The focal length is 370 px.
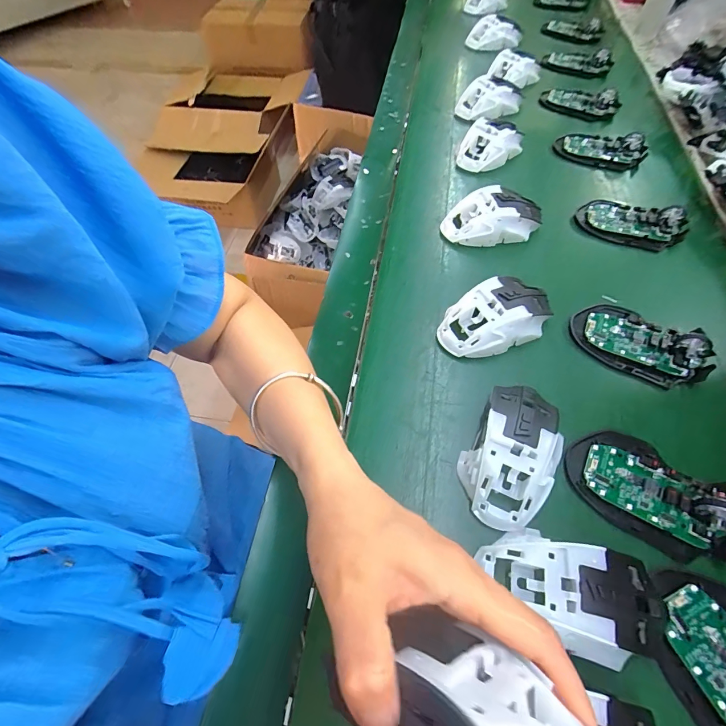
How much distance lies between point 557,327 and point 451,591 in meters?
0.297

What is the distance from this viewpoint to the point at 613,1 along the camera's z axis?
799mm

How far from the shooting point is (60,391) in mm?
173

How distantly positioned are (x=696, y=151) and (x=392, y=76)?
48.2cm

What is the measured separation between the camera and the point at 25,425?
157 millimetres

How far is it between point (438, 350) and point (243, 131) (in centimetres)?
174.5

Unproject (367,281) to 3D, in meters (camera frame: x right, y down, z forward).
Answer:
(0.005, -0.089, 0.403)

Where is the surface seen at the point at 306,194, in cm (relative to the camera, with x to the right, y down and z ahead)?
(-14.8, -43.9, 96.3)

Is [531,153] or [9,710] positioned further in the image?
[531,153]

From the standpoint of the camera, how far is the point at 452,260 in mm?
426

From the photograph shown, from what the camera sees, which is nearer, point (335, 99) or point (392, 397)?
point (392, 397)

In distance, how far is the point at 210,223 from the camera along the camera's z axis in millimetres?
255

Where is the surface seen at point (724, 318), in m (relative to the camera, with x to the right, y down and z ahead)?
(0.394, -0.048, 0.403)

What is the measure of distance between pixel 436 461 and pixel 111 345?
0.240 metres

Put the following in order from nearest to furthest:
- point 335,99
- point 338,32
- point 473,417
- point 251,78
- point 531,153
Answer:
1. point 473,417
2. point 531,153
3. point 338,32
4. point 335,99
5. point 251,78

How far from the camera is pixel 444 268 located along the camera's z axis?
1.383ft

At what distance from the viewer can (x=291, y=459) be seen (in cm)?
22.6

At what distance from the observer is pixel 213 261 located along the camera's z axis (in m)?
0.253

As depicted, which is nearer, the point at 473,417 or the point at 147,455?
the point at 147,455

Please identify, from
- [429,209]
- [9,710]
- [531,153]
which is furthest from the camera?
[531,153]

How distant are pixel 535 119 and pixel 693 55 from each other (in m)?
0.337

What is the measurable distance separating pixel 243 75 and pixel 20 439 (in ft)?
7.205

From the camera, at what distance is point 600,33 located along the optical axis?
0.708 m
